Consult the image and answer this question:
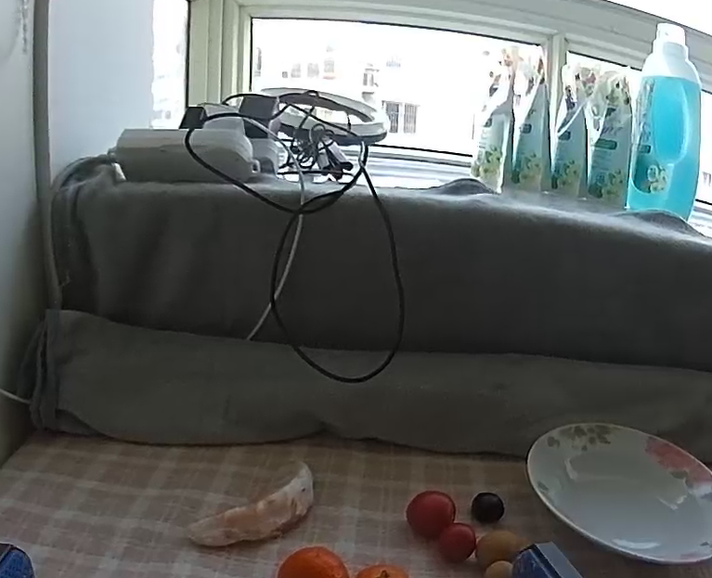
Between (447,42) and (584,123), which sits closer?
(584,123)

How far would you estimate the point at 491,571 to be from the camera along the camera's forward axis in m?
0.310

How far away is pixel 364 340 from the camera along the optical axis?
50.3 cm

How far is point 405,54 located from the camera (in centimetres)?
119.2

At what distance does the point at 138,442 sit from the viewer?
440 millimetres

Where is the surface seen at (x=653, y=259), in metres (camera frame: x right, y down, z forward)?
(0.278, -0.037, 0.483)

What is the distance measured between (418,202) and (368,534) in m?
0.268

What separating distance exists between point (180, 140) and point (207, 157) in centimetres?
3.0

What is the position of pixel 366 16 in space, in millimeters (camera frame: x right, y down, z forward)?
(40, -593, 1143)

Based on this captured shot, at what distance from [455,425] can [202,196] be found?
0.286m

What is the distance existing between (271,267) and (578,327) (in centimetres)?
28.2

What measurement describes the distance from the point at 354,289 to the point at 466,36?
3.052 ft

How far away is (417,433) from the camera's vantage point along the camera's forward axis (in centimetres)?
46.3

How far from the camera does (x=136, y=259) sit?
479 millimetres

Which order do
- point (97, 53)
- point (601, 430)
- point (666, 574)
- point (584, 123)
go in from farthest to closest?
point (584, 123)
point (97, 53)
point (601, 430)
point (666, 574)

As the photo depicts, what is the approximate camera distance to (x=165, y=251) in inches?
18.90

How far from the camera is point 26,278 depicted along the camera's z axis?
17.61 inches

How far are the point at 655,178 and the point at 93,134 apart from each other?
0.782 m

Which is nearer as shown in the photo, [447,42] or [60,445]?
[60,445]

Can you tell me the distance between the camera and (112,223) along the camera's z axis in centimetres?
46.8

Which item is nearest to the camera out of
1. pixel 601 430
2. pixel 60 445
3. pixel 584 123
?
pixel 60 445

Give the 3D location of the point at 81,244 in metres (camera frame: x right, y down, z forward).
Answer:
(-0.242, -0.046, 0.469)

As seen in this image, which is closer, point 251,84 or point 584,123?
point 584,123
